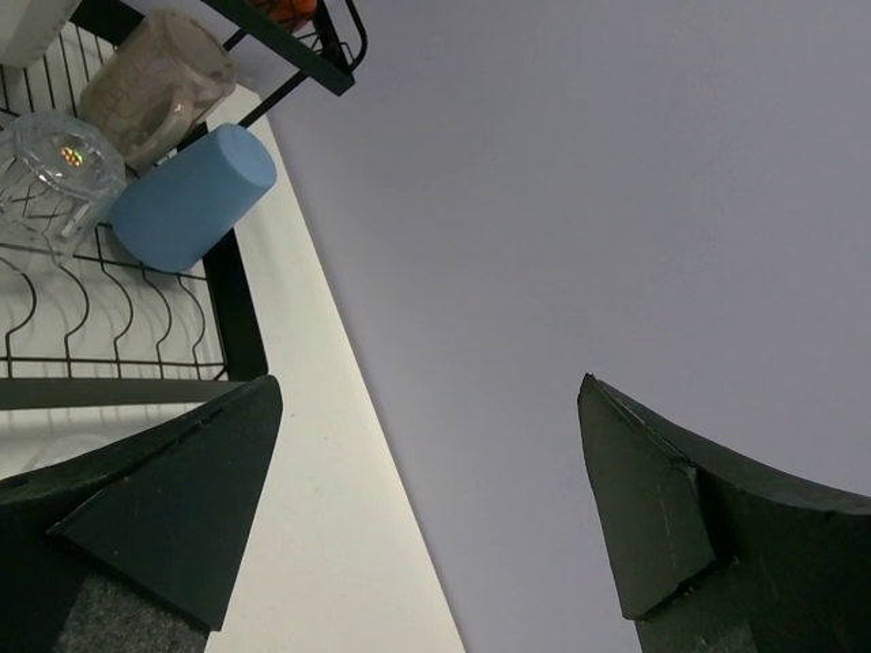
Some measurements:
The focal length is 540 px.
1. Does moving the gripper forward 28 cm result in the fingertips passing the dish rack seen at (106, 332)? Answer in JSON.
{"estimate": true}
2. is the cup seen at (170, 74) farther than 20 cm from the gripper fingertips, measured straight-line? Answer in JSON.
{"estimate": true}
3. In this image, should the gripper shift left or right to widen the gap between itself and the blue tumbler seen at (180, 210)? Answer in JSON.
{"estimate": "right"}
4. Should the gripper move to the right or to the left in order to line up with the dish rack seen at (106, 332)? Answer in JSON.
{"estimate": "left"}
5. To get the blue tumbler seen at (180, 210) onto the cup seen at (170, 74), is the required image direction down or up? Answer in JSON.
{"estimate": "up"}
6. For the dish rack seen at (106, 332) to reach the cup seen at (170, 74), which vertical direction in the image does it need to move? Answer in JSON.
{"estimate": "up"}
